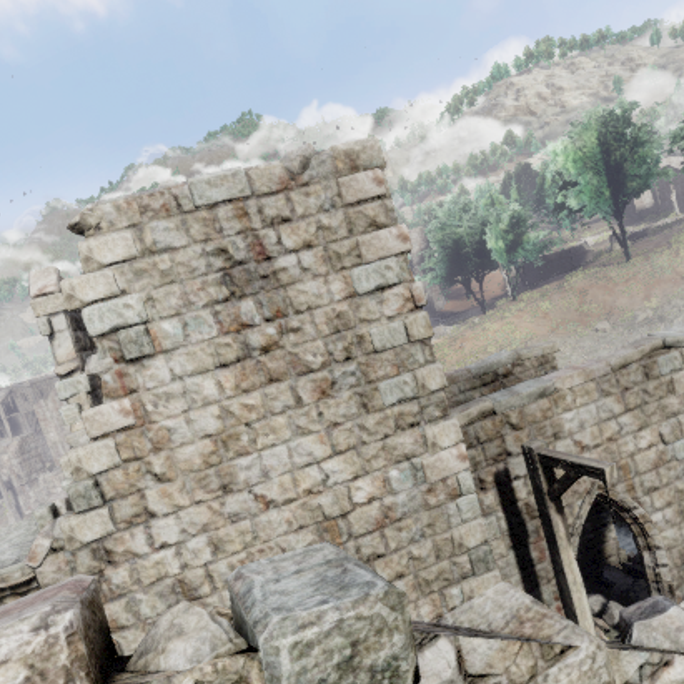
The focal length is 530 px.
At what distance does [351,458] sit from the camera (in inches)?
300

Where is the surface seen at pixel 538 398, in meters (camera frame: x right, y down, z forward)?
(3.53, 1.02, 9.53)

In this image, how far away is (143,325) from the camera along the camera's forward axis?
6.86 metres

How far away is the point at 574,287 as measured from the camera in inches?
1680

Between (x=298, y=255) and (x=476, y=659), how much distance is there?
561 cm

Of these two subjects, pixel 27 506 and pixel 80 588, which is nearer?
pixel 80 588

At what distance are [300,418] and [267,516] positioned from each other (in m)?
1.43

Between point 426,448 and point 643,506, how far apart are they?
17.4ft

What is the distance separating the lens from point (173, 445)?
7.05 metres

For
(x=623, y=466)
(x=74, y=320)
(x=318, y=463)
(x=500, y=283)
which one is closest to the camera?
(x=318, y=463)

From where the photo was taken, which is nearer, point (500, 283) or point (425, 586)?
point (425, 586)

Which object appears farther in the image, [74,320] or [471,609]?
[74,320]

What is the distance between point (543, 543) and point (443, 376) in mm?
4228

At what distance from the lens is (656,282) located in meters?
40.2

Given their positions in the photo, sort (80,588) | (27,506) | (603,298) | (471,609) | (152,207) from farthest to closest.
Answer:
1. (27,506)
2. (603,298)
3. (152,207)
4. (471,609)
5. (80,588)

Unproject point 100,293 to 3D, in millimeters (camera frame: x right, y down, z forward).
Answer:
(-3053, -611, 6762)

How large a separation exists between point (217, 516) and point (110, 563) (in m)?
1.44

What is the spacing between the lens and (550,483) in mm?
8135

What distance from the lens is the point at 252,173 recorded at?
721cm

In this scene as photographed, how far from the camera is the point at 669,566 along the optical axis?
10316mm

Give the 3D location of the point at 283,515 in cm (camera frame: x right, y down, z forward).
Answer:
(-81, 242, 741)

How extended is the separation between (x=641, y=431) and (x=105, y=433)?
934 cm

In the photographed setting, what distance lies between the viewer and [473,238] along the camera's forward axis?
4943cm
